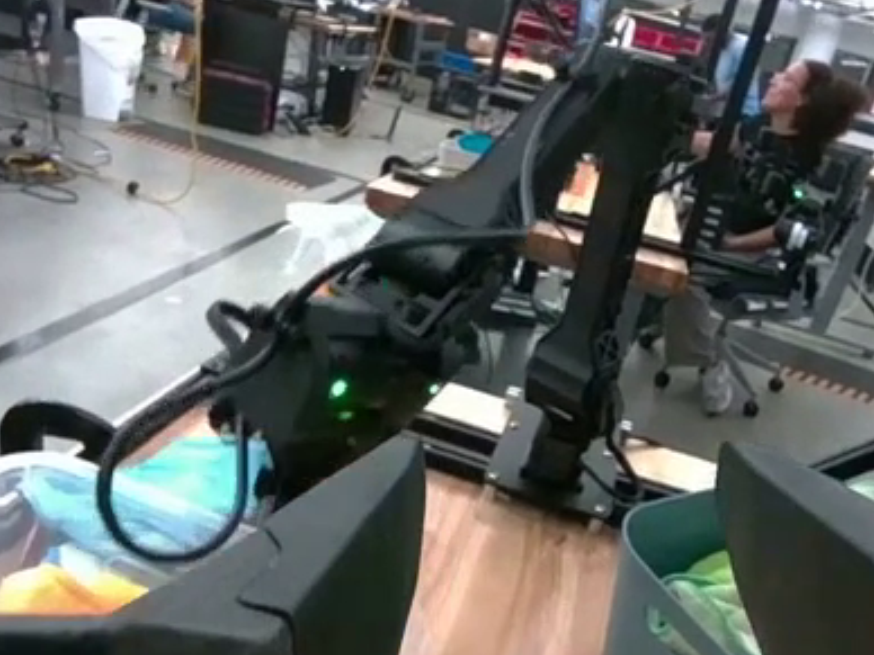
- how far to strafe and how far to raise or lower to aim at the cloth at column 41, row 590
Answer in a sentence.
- The in-plane displacement between the gripper axis and the cloth at column 41, row 590 amounts to 0.232 m to the left and 0.166 m down.
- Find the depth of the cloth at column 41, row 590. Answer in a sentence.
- Measured from the camera, the cloth at column 41, row 590 is 0.338 m away.
